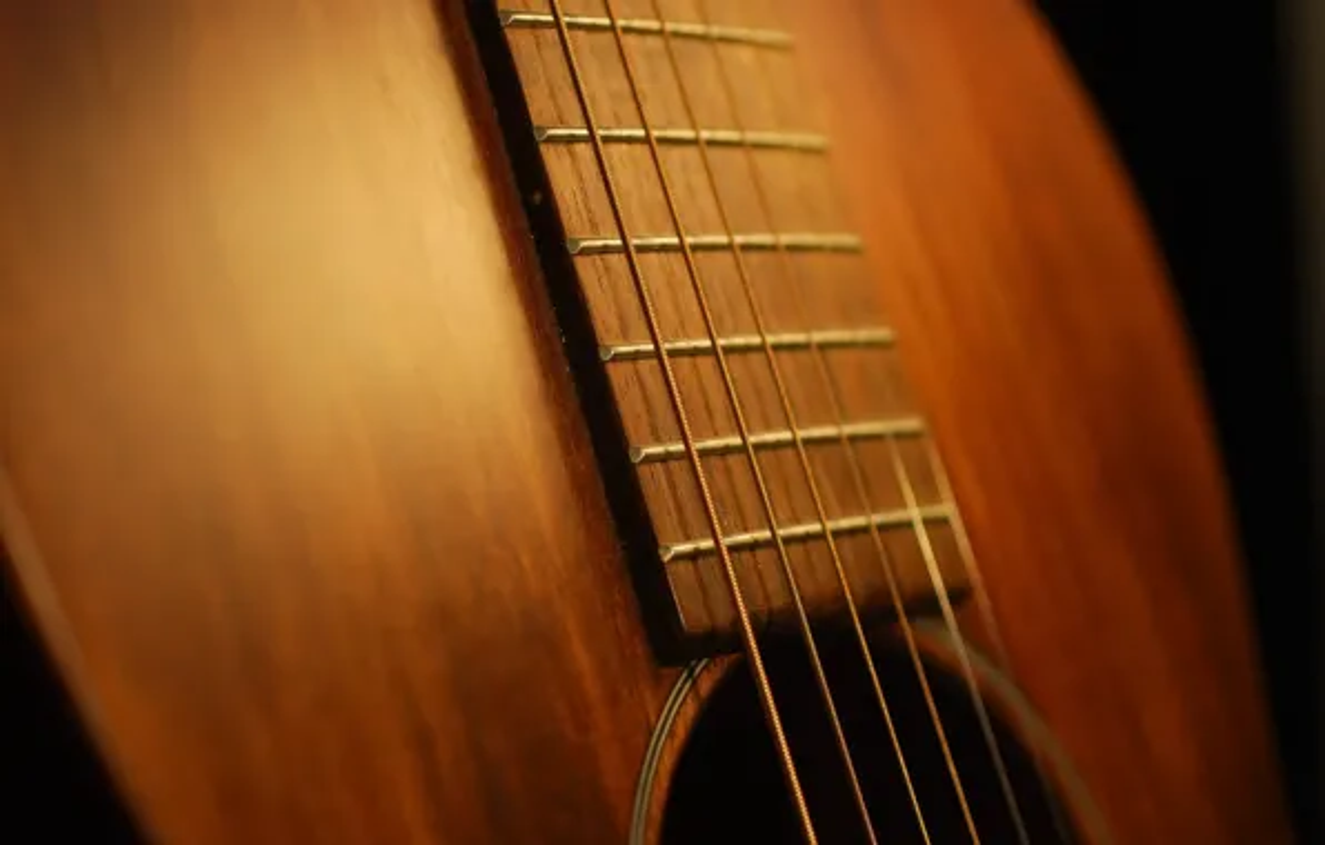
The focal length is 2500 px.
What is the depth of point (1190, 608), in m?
0.49
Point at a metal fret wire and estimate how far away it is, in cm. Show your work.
Pixel: (752, 343)
Edges: (599, 352), (892, 336)
Size in pixels = √((892 - 599)² + (352 - 336)²) = 293 px
Actual size ≈ 5.2 cm
Depth = focal length × actual size / size in pixels = 2500 × 5.2 / 293 = 44.4 cm
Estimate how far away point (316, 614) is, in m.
0.35
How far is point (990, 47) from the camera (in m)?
0.49
